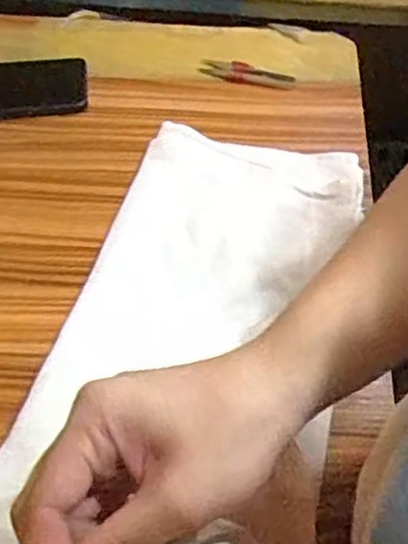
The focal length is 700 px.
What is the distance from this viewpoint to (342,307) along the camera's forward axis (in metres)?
0.345

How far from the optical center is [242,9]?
82.5 cm

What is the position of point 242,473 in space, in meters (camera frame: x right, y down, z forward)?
(0.017, 0.083, 0.312)

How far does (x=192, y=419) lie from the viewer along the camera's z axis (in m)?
0.313

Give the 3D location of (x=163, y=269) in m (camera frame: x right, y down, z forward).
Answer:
(-0.031, -0.003, 0.551)

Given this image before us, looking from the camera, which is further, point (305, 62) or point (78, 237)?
point (305, 62)

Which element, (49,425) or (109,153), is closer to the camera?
(49,425)

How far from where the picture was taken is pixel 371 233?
368 mm

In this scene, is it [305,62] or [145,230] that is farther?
[305,62]

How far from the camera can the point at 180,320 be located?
52.9cm

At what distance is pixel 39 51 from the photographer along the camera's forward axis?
2.374 ft

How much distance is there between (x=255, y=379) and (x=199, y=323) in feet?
0.673

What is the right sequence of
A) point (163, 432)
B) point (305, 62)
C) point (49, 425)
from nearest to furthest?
point (163, 432)
point (49, 425)
point (305, 62)

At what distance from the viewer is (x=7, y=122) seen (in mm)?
674

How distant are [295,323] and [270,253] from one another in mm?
227

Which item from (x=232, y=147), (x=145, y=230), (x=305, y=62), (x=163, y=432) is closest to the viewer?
(x=163, y=432)

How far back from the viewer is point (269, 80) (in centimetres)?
71.1

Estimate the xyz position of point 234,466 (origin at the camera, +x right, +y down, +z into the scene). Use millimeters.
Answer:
(14, 80, 312)

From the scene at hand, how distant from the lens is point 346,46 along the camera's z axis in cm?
74.0

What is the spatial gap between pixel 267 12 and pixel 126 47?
198 mm

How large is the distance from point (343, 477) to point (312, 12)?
0.556 m

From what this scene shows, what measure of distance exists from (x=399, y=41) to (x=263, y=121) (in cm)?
26.5

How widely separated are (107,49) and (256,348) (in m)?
0.498
